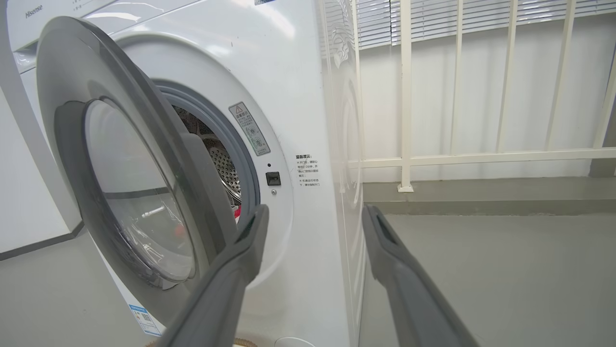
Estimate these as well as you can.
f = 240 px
[INFO] d(the surface at (341, 328), the surface at (89, 262)) (cm): 126.2
[INFO] distance the surface at (400, 165) to the surface at (328, 259) (cm): 82.8
[INFO] the surface at (341, 328) distance from lens (cm): 39.0
